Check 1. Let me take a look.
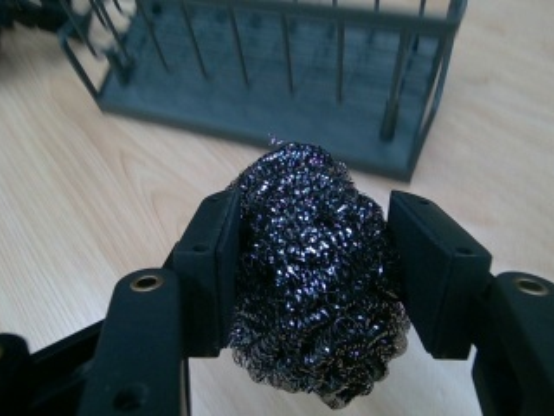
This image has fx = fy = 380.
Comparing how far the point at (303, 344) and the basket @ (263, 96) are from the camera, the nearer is the point at (303, 344).
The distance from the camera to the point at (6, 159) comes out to 27.4 centimeters.
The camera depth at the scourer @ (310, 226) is 9.5 centimeters.
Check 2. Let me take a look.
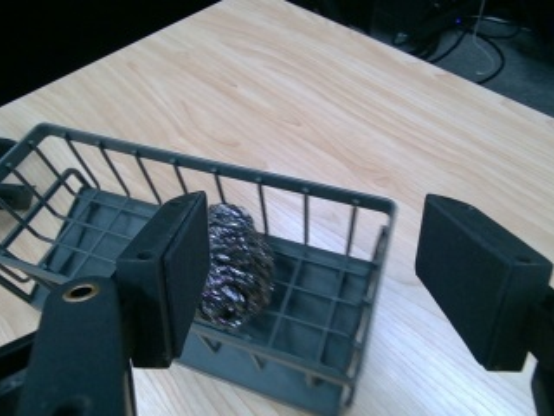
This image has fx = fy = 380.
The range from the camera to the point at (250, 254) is 19.1 centimeters.
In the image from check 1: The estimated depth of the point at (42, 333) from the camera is 19.9 centimeters.
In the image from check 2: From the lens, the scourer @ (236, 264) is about 18.5 centimeters away.
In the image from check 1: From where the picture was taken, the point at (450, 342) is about 8.0 centimeters away.
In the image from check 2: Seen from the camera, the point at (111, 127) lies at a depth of 39.9 centimeters.
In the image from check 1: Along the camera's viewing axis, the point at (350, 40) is 24.3 centimeters out.
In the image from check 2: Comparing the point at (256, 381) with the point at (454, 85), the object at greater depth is the point at (454, 85).
